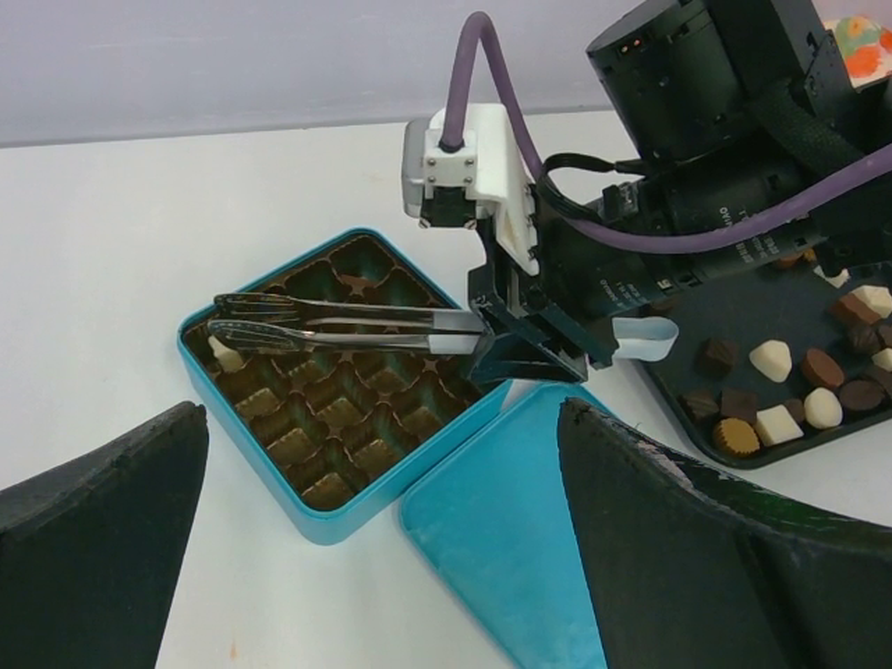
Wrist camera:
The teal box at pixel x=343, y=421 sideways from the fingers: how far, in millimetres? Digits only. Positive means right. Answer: -30
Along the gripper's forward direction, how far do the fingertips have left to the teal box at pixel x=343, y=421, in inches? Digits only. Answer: 6
